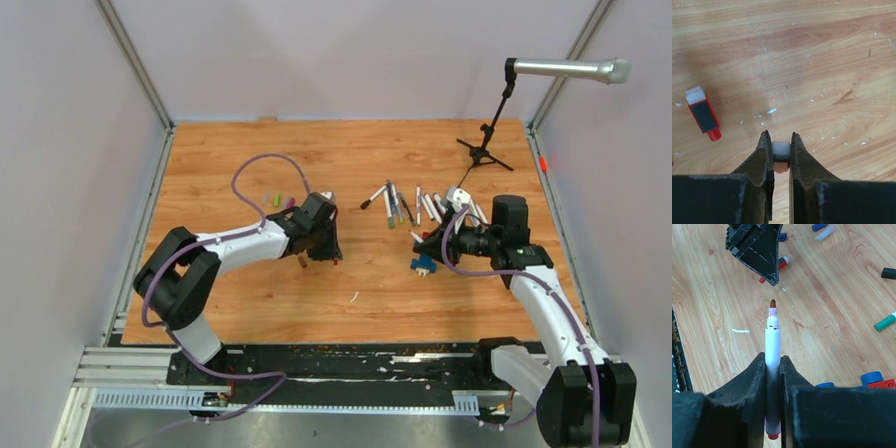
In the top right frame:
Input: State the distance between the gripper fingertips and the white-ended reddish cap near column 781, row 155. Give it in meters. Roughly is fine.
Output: 0.04 metres.
